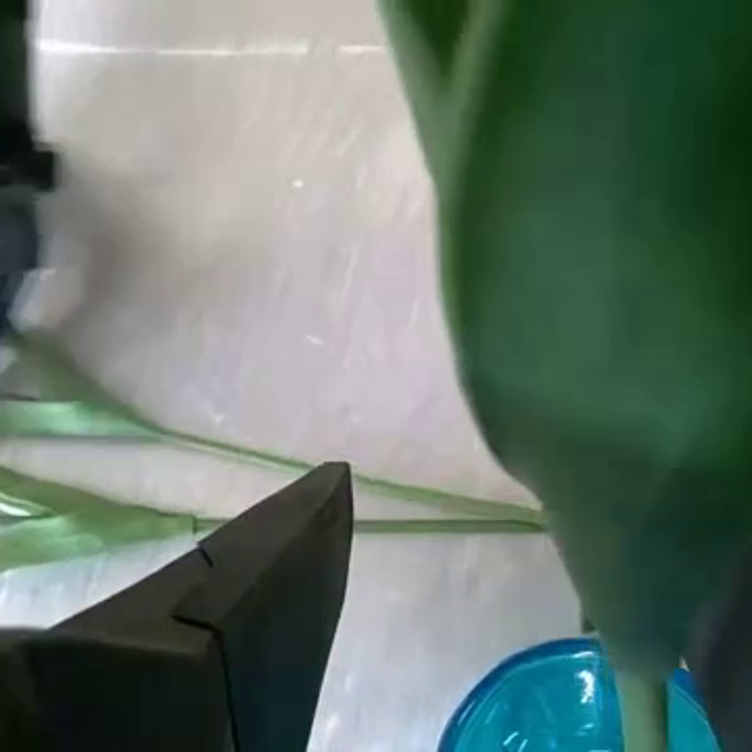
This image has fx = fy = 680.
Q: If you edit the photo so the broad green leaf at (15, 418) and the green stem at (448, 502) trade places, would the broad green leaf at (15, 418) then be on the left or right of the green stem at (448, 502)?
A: Right.
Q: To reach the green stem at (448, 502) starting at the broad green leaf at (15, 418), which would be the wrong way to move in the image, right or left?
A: Left.
